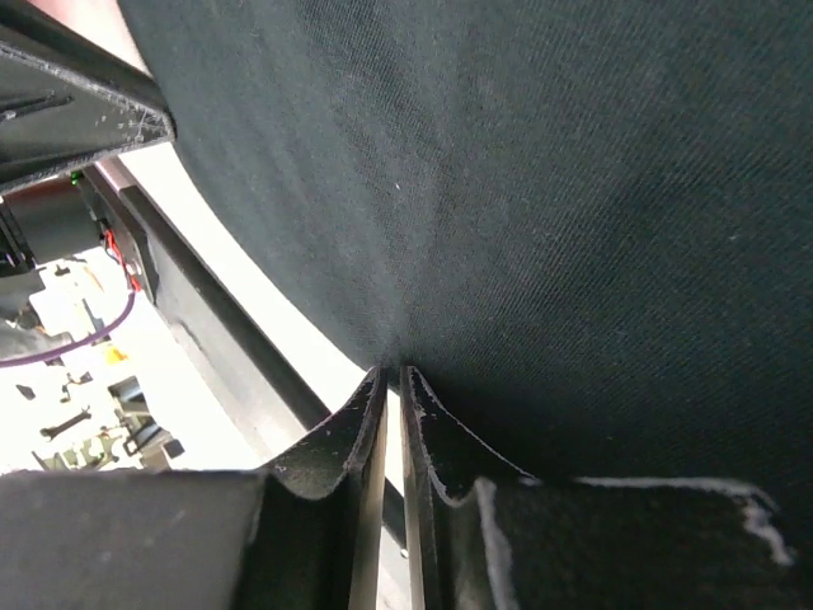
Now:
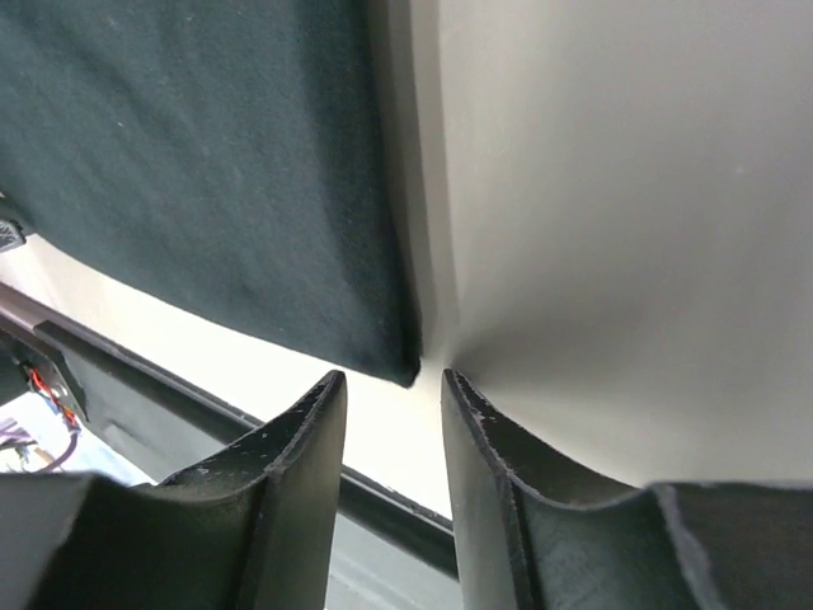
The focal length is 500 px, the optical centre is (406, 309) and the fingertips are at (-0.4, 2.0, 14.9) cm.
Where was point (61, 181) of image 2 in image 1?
[237, 140]
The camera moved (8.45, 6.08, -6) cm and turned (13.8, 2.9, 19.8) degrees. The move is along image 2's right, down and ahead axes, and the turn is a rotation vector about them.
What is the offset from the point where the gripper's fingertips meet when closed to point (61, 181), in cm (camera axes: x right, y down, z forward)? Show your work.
In image 1: (237, 140)
Lens distortion: small
With the camera's turn undone = (237, 140) rotated by (-13.8, -2.9, -19.8) degrees = (189, 331)
Parallax in y = 331 − 181 = 150 px
Pixels from centre = 331 − 309 = 22 px
Depth = (focal length × move down − pixels from centre × move ahead) / parallax = (500 × 6.08 − 22 × (-6)) / 150 = (3040 − (-132)) / 150 = 3172 / 150 = 21.1 cm
Right of the camera ≈ -14.8 cm
Down from the camera ≈ -5.5 cm
Offset = (right, down, depth) − fingertips = (-14.8, -5.5, 21.1) − (-0.4, 2.0, 14.9) = (-14.4, -7.5, 6.2) cm
Would the fingertips close on that exact spot? no
